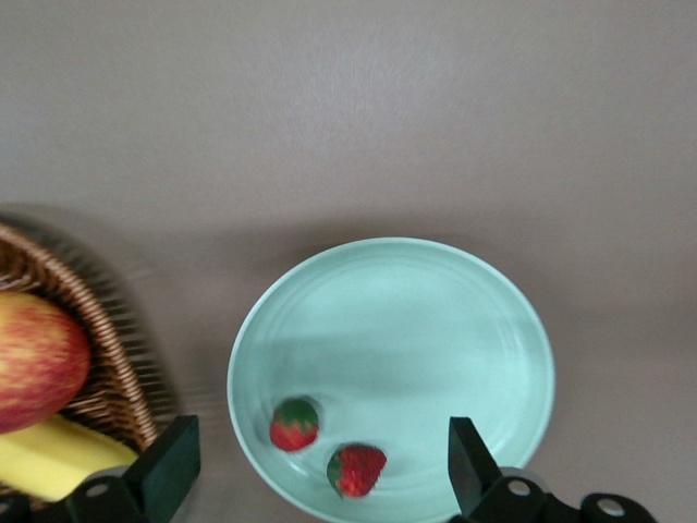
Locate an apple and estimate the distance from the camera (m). [33, 360], 0.209 m
